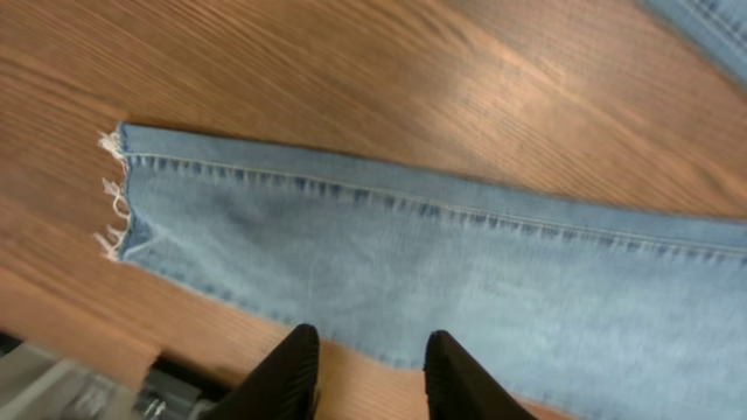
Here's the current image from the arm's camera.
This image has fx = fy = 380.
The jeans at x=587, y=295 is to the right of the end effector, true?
Yep.
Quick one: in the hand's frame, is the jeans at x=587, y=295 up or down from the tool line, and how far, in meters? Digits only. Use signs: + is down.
0.116
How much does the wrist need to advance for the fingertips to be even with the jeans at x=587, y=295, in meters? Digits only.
0.164
